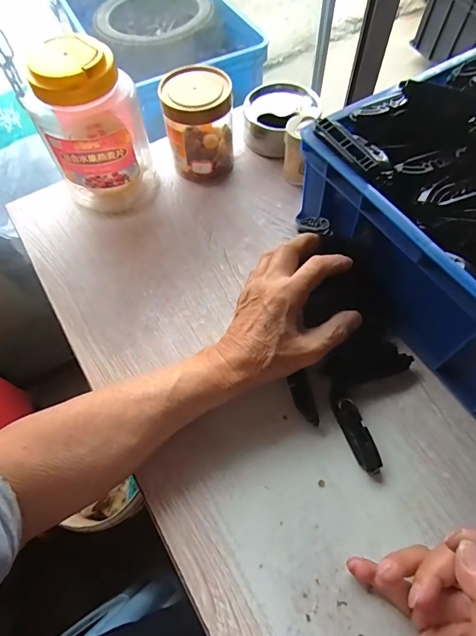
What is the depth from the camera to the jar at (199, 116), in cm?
49.0
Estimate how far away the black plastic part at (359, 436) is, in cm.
35.2
